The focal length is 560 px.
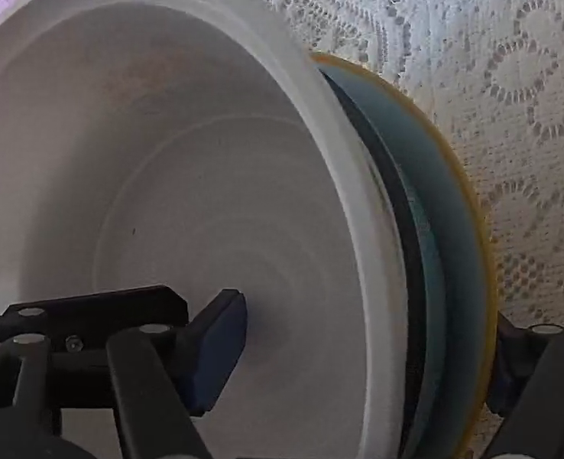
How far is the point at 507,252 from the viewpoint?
0.175 m

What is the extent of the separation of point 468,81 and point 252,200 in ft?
0.328

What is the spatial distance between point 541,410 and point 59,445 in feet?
0.198

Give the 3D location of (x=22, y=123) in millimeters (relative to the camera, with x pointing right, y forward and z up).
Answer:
(-68, 136, 26)

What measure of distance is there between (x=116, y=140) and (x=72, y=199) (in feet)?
0.070

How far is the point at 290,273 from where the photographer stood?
0.140m

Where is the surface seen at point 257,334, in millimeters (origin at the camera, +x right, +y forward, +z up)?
(-6, 143, -27)

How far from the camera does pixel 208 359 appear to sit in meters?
0.105

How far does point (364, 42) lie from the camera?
223 mm

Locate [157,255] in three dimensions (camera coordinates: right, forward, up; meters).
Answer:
(-0.035, 0.158, -0.008)

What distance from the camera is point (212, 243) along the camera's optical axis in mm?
151

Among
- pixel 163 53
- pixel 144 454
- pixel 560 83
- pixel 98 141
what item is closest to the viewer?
pixel 144 454

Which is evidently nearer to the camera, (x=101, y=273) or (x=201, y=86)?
(x=201, y=86)

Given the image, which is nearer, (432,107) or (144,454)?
(144,454)

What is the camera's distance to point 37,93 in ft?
0.433

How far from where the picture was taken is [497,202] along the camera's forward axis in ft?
0.590

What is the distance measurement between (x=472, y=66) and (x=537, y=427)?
0.161m

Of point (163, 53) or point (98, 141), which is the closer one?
point (163, 53)

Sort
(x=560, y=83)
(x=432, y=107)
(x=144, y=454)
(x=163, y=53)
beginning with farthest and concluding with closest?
(x=432, y=107)
(x=560, y=83)
(x=163, y=53)
(x=144, y=454)

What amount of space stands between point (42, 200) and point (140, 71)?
0.156 feet

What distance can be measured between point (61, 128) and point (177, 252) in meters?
0.046

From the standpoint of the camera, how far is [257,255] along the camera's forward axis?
145 millimetres

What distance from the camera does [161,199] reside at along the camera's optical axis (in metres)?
0.156
